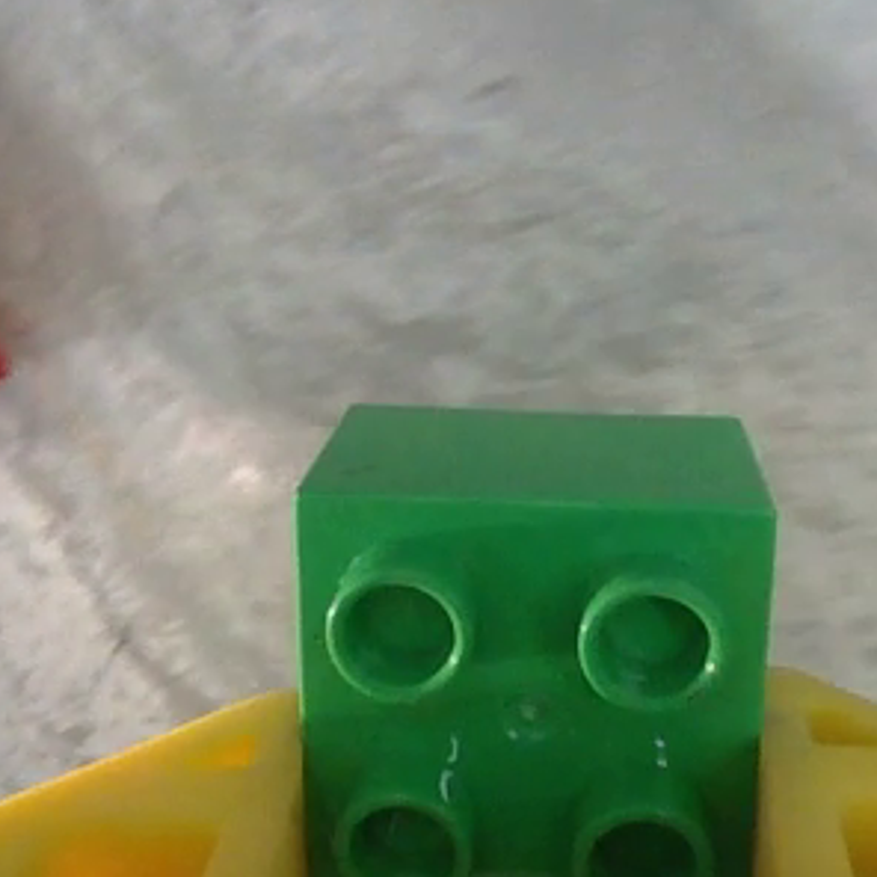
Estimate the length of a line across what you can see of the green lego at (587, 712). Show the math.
Real size ~ 3.1 cm
Edge pixels: (303, 712), (762, 712)
Apparent size = 762 - 303 = 459 px
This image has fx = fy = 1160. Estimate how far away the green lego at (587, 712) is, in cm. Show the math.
Depth = focal length * real size / apparent size = 1160 * 3.1 / 459 = 7.8 cm
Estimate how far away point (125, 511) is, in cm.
11.4
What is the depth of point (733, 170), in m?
0.103
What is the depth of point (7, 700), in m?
0.119
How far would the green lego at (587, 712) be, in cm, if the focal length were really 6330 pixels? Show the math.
Depth = focal length * real size / apparent size = 6330 * 3.1 / 459 = 42.8 cm
